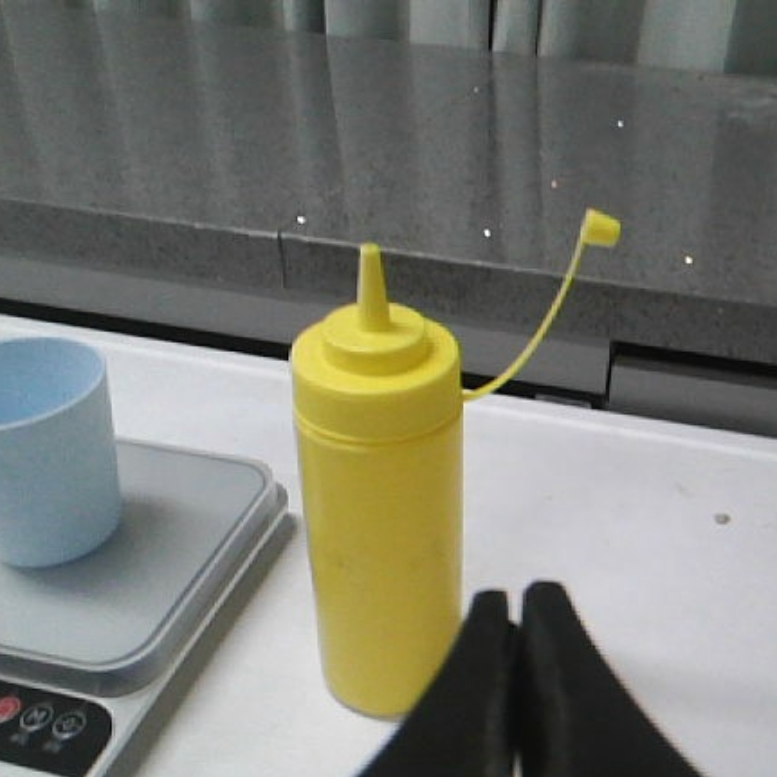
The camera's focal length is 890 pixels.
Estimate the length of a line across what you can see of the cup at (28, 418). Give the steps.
Real span ≈ 10.4 cm
Endpoints: (22, 337), (40, 567)
Span in the image = √((40 − 22)² + (567 − 337)²) = 231 px
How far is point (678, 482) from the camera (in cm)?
53.1
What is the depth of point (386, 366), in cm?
30.8
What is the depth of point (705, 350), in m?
0.544
